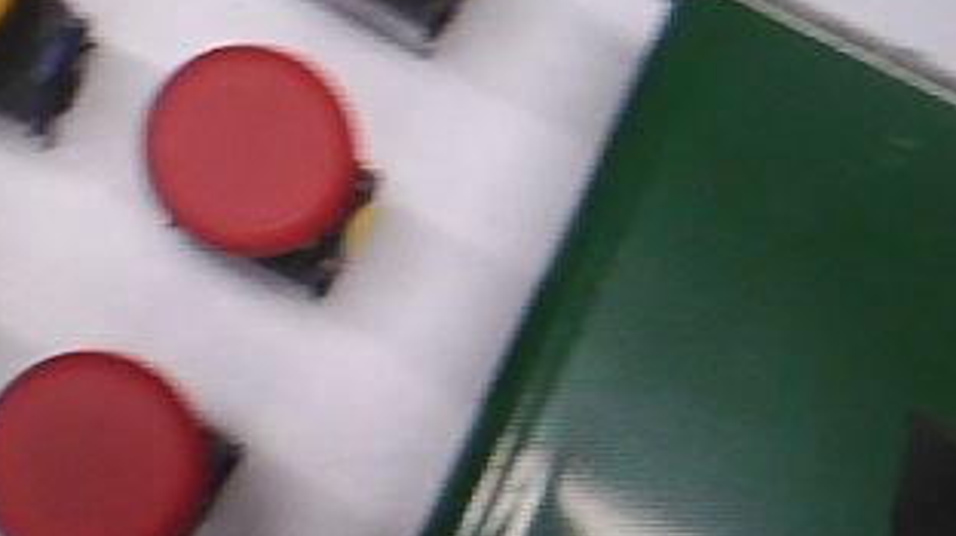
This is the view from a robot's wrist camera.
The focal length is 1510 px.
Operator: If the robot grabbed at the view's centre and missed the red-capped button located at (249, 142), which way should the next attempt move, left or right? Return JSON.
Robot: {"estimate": "left"}
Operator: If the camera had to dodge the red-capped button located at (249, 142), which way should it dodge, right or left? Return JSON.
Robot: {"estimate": "right"}
